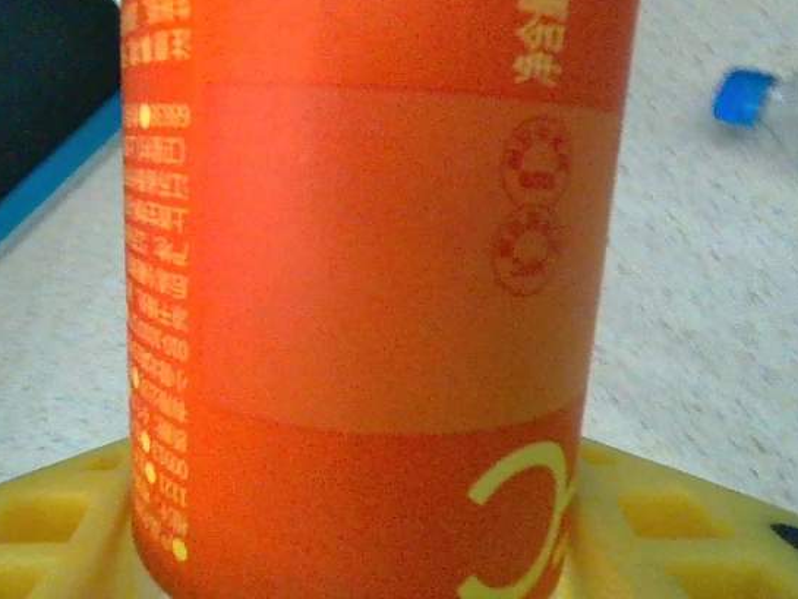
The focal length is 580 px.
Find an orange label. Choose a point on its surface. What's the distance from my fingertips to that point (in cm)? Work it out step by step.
Where the fingertips would meet: pixel (347, 466), depth ~ 9.3 cm
Orange label: pixel (366, 248), depth ~ 4.7 cm
Forward = object depth - fingertip depth = 4.7 - 9.3 = -4.6 cm
Right of the fingertips ~ 0.1 cm
Down from the fingertips ~ -3.5 cm
Total distance = sqrt(forward**2 + right**2 + down**2) = sqrt((-4.6)**2 + 0.1**2 + (-3.5)**2) = 5.8 cm
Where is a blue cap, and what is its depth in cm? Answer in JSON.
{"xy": [747, 94], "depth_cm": 31.9}
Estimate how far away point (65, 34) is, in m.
0.596
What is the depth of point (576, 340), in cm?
5.8
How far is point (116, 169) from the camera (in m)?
0.561
